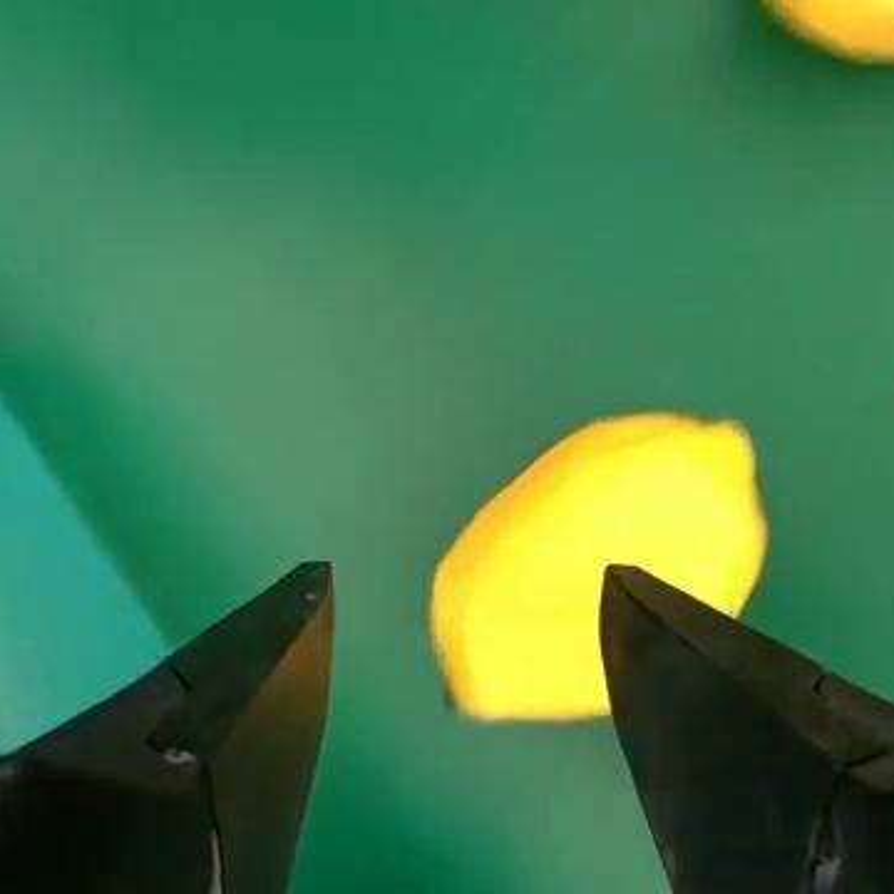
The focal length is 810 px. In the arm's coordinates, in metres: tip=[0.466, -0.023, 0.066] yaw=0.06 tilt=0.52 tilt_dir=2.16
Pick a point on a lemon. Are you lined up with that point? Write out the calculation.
Lemon: at (634, 495)
Going straight down, the gripper lands at: (504, 583)
Gap right in the picture ≈ 0.021 m
Gap up in the picture ≈ 0.015 m
Picture right, in the arm's axes = (cos(yaw), sin(yaw)) = (cos(0.06), sin(0.06)) = (0.998, 0.060)
Picture up, in the arm's axes = (-sin(yaw), cos(yaw)) = (-0.060, 0.998)
Move = gap right × picture right + gap up × picture up = 0.021 × (0.998, 0.060) + 0.015 × (-0.060, 0.998) = (0.020, 0.016) m
Target = tip + move = (0.466, -0.023) + (0.020, 0.016) = (0.486, -0.007) m
Length of the move = √(0.020² + 0.016²) = 0.026 m
Lined up (within 0.02 m)? 0.026 ≥ 0.02, so no
